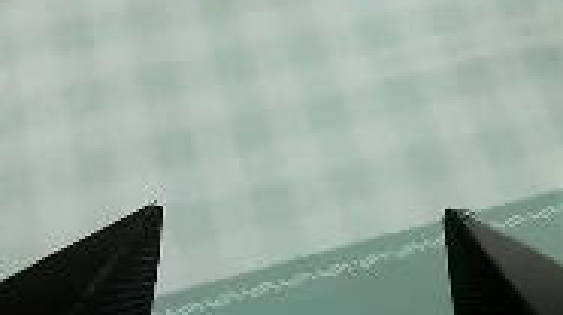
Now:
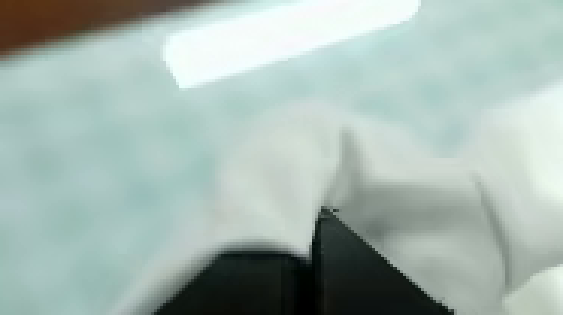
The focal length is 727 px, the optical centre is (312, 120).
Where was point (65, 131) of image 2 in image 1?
[270, 32]
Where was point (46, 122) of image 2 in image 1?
[254, 21]
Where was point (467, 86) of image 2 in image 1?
out of view
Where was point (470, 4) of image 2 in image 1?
out of view
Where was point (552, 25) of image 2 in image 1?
out of view
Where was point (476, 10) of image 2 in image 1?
out of view
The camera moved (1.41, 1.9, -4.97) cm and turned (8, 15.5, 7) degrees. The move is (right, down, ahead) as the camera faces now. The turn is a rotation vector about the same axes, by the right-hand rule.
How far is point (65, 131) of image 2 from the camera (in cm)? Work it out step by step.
In image 1: (270, 32)
Lens distortion: small
With the camera's turn undone = (270, 32) rotated by (-8, -15.5, -7) degrees = (61, 151)
Disparity in y = 151 - 131 = 20 px
Pixels from centre = 151 - 120 = 31 px
Depth = (focal length * move down - pixels from centre * move ahead) / disparity = (727 * 1.9 - 31 * (-4.97)) / 20 = (1381.3 - (-154.07)) / 20 = 1535.37 / 20 = 76.8 cm
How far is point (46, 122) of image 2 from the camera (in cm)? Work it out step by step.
In image 1: (254, 21)
Lens distortion: small
With the camera's turn undone = (254, 21) rotated by (-8, -15.5, -7) degrees = (42, 141)
Disparity in y = 141 - 122 = 19 px
Pixels from centre = 141 - 120 = 21 px
Depth = (focal length * move down - pixels from centre * move ahead) / disparity = (727 * 1.9 - 21 * (-4.97)) / 19 = (1381.3 - (-104.37)) / 19 = 1485.67 / 19 = 78.2 cm
